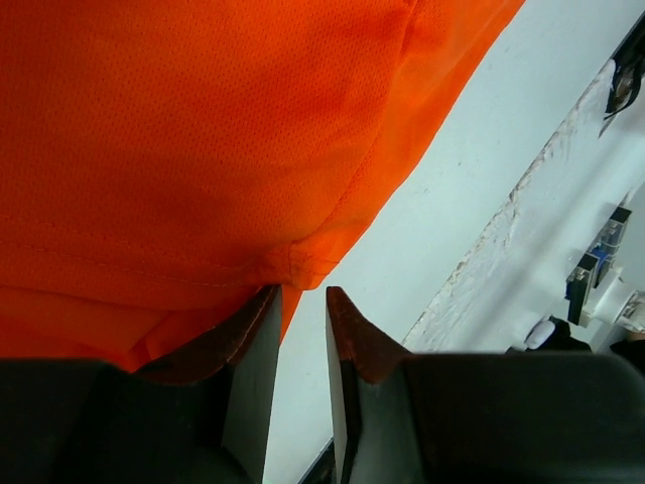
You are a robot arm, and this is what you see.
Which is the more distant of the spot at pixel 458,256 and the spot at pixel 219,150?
the spot at pixel 458,256
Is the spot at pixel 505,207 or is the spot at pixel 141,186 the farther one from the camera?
the spot at pixel 505,207
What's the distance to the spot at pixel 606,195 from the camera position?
~0.640 m
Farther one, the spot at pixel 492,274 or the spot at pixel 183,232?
the spot at pixel 492,274
